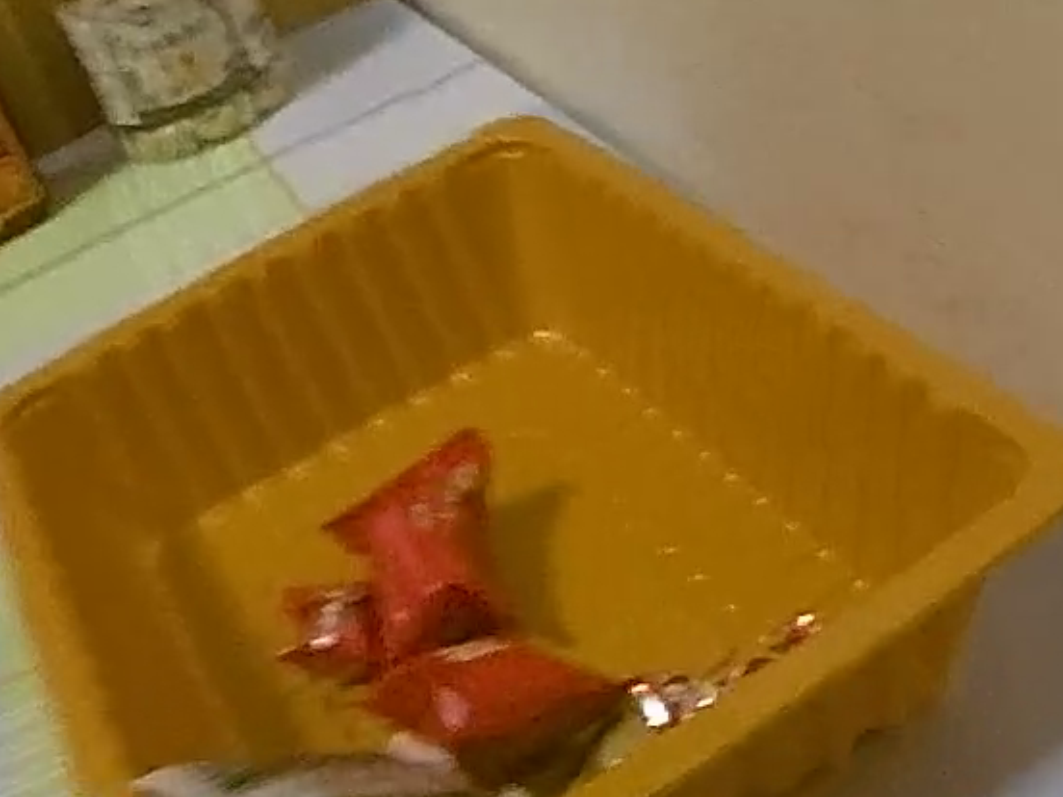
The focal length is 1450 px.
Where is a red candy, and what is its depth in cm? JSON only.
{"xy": [499, 707], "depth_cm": 33.2}
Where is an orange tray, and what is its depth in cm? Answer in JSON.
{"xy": [725, 455], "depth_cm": 40.6}
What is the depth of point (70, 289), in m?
0.652
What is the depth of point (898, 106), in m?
0.357
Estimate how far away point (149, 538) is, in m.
0.467
